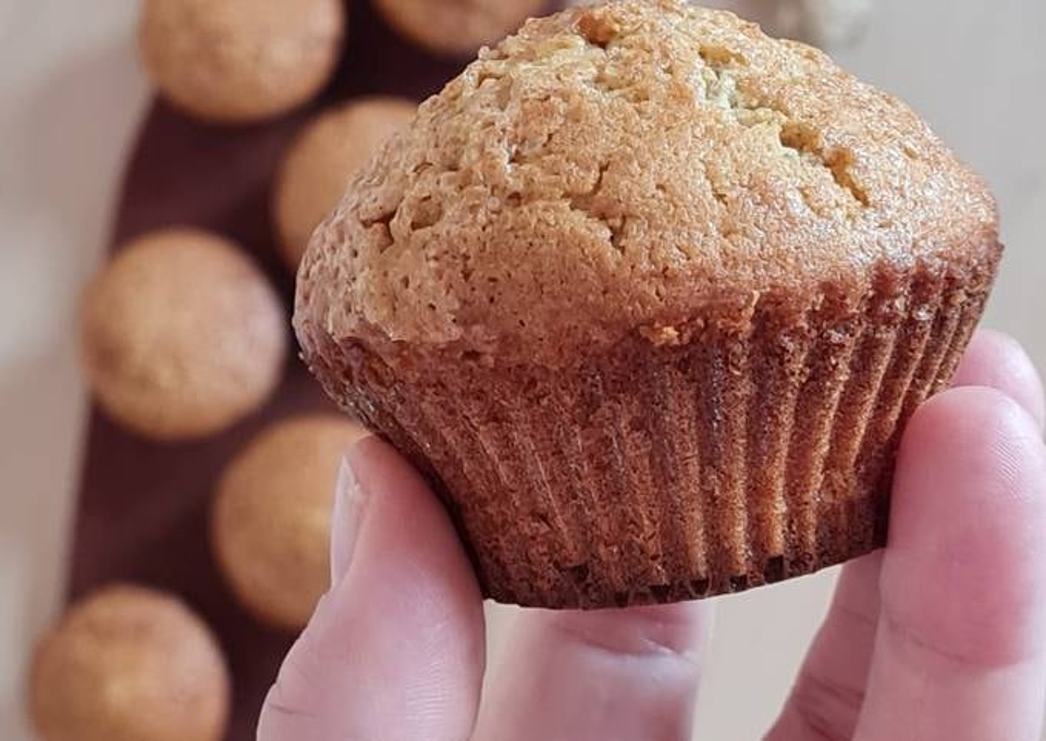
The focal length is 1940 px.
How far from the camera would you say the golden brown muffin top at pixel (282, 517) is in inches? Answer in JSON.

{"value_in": 25.1}

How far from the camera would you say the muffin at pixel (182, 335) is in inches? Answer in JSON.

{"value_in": 25.2}

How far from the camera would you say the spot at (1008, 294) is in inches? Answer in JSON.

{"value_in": 24.4}

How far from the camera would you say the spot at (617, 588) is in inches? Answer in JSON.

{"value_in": 16.5}

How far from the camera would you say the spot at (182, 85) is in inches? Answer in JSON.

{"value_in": 25.5}

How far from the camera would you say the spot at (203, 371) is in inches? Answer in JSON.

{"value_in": 25.3}

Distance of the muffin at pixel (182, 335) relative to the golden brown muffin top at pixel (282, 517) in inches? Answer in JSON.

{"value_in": 2.7}

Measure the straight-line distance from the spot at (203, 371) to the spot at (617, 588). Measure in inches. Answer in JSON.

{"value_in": 10.3}

